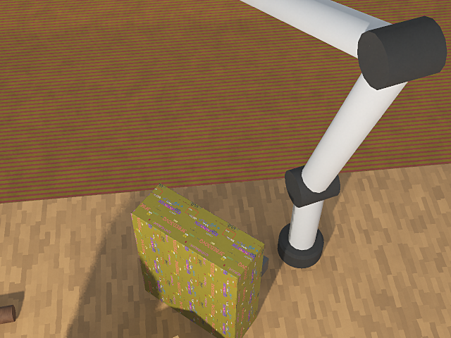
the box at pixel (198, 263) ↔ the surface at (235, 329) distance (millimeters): 137
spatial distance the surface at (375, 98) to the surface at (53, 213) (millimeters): 641
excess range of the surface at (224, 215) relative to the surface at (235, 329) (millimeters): 197
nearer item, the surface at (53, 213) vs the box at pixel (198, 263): box at pixel (198, 263)
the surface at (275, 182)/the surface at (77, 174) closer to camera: surface at (275, 182)
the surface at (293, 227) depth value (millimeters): 959
